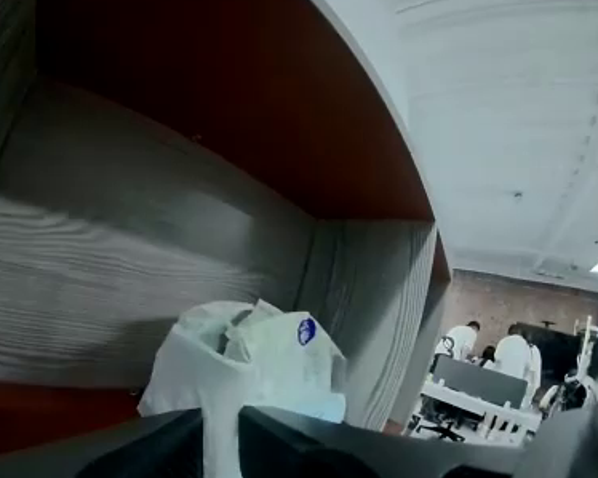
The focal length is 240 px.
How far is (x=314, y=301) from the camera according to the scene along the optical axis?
0.898ft

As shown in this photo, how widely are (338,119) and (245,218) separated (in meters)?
0.117

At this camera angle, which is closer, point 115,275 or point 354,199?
point 115,275

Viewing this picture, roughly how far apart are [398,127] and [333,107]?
0.123 feet

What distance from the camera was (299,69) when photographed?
0.108 meters

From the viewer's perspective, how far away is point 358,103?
0.124m

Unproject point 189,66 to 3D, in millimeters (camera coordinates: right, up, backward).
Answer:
(-49, 92, -106)

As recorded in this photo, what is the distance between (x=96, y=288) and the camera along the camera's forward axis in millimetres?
118

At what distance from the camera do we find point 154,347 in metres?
0.148

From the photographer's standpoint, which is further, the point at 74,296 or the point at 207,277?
the point at 207,277

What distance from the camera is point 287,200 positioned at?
260 mm

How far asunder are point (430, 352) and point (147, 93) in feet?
1.688

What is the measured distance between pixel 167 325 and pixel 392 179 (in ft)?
0.672

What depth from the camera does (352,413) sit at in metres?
0.201

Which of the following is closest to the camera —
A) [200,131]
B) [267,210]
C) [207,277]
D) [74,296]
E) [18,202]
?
[18,202]

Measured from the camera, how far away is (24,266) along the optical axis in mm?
82

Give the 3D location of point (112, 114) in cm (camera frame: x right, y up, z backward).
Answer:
(-11.6, 9.1, -12.4)
